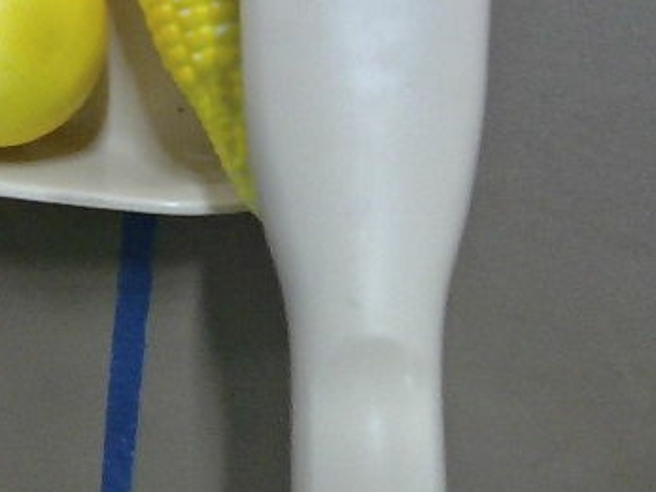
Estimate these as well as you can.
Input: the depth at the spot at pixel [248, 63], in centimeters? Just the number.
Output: 14.3
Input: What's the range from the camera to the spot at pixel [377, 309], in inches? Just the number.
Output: 5.3
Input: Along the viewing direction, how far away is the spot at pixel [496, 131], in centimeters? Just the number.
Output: 21.3
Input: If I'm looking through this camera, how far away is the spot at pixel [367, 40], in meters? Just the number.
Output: 0.134
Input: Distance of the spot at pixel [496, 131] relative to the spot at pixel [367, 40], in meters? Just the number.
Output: 0.087
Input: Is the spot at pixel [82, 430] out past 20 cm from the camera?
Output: yes
